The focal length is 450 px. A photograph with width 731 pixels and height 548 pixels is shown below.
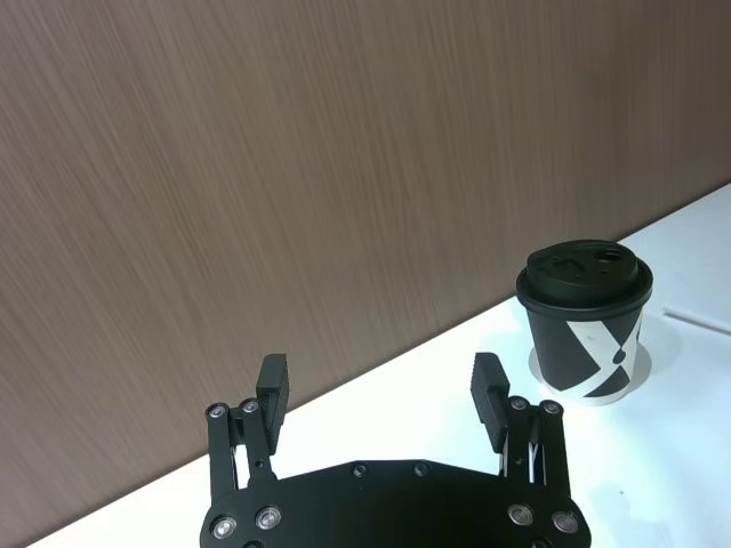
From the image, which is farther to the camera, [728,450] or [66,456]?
[66,456]

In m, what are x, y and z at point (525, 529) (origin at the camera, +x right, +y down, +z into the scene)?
(0.039, 0.061, 0.107)

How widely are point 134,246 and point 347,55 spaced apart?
0.219m

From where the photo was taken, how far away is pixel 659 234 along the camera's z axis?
533mm

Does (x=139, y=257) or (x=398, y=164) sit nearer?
(x=139, y=257)

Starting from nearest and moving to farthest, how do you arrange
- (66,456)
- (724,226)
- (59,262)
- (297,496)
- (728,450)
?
(297,496), (728,450), (59,262), (66,456), (724,226)

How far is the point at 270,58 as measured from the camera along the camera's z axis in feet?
1.083

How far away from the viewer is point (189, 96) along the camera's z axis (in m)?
0.315

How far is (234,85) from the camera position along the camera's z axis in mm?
325

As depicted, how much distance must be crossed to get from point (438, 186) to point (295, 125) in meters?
0.147

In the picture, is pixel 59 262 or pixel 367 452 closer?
pixel 59 262

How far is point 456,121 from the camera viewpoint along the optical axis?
1.349 feet

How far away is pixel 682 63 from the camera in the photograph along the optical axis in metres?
0.513

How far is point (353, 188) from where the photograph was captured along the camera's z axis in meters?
0.388

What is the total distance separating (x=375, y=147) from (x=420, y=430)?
0.783 ft

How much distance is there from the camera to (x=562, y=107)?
45.9 centimetres

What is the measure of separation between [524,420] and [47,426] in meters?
0.356

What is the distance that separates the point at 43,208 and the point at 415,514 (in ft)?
1.025

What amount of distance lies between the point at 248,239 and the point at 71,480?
0.240 m

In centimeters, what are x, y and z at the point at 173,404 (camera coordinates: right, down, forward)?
(-16.1, 10.8, 37.5)

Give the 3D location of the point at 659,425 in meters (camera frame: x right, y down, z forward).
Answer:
(0.203, 0.102, 0.305)

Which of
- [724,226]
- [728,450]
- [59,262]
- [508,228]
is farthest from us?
[724,226]

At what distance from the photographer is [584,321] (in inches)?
11.50
